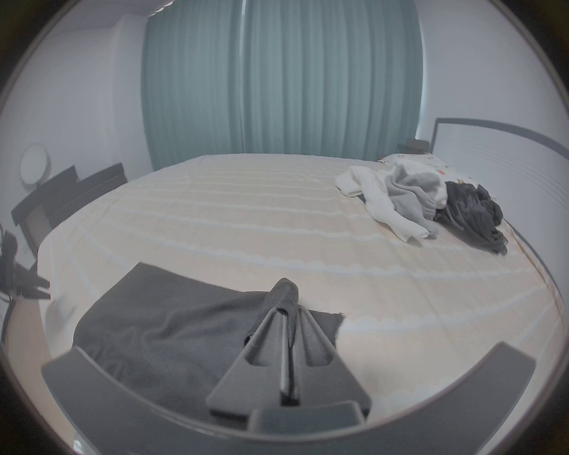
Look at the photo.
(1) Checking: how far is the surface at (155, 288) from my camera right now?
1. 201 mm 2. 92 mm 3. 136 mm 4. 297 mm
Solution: 3
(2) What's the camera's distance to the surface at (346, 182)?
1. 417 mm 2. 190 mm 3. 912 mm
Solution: 1
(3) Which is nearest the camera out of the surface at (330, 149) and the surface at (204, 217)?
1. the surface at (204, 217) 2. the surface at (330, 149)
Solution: 1
